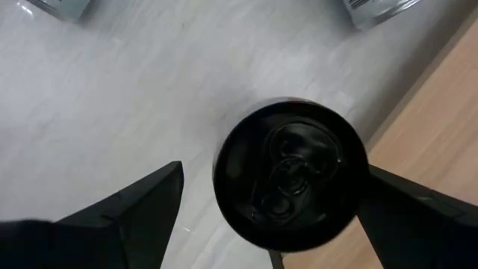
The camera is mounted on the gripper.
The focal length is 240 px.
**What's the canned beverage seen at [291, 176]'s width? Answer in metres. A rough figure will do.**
around 0.05 metres

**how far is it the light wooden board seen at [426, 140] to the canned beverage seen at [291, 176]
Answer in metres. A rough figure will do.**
around 0.18 metres

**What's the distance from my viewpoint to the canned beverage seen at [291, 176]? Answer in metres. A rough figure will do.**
around 0.08 metres

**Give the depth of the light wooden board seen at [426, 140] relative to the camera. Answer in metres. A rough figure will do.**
around 0.20 metres

